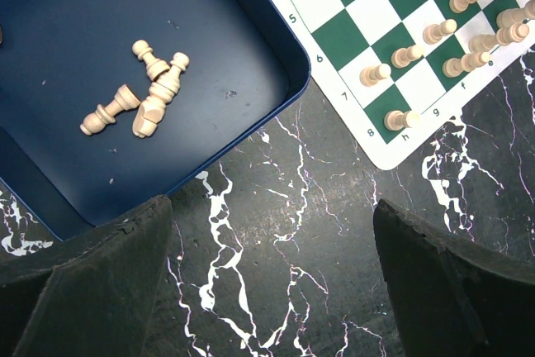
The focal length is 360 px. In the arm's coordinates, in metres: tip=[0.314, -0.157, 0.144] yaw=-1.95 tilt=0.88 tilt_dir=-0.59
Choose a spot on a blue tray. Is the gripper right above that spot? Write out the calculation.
Blue tray: at (73, 9)
Where the gripper would land: (232, 181)
Offset right in the picture ≈ -0.109 m
Offset up in the picture ≈ 0.119 m
Picture right, in the arm's axes = (cos(yaw), sin(yaw)) = (cos(-1.95), sin(-1.95)) = (-0.370, -0.929)
Picture up, in the arm's axes = (-sin(yaw), cos(yaw)) = (0.929, -0.370)
Move = offset right · picture right + offset up · picture up = -0.109 · (-0.370, -0.929) + 0.119 · (0.929, -0.370) = (0.151, 0.057) m
Target = tip + move = (0.314, -0.157) + (0.151, 0.057) = (0.465, -0.100) m
Length of the move = √(0.151² + 0.057²) = 0.161 m
Lined up (within 0.02 m)? 0.161 ≥ 0.02, so no
